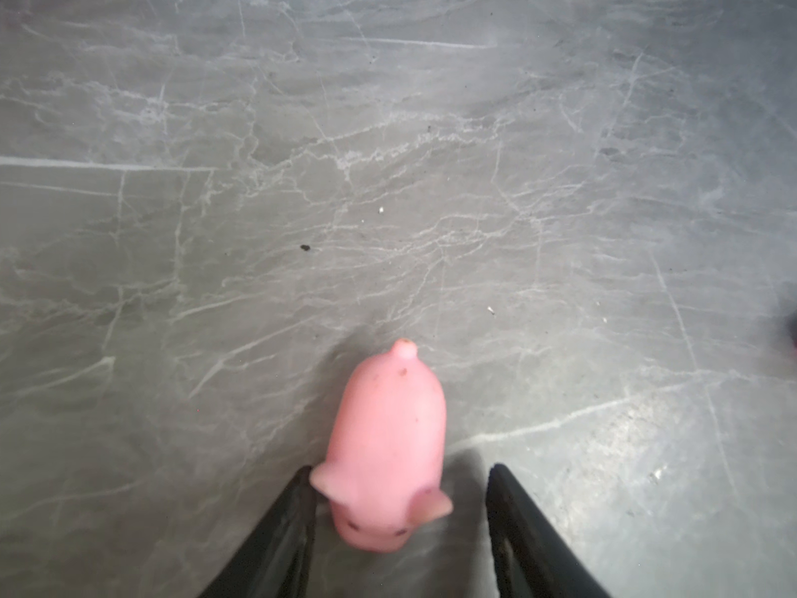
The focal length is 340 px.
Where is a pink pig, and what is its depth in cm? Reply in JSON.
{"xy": [377, 476], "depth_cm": 8.1}
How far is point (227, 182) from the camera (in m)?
0.125
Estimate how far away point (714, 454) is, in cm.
10.8
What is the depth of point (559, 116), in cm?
14.2
